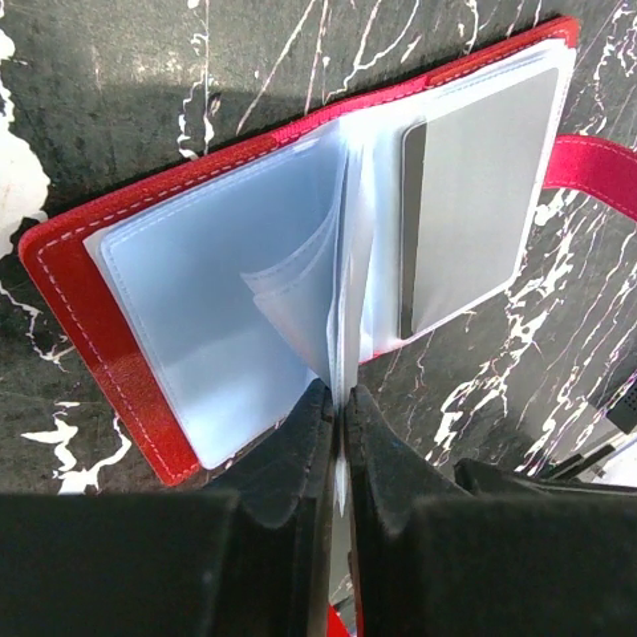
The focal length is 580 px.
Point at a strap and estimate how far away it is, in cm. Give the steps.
Pixel: (603, 169)
Opposite edges: (610, 206), (632, 151)
Apparent size = √((632 - 610)² + (206 - 151)²) = 59 px
Physical size ≈ 1.9 cm
Depth = focal length × physical size / apparent size = 580 × 1.9 / 59 = 18.7 cm
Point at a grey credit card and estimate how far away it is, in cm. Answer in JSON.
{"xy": [473, 149], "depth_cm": 16.2}
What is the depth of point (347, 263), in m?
0.146
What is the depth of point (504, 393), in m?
0.336
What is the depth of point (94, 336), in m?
0.132
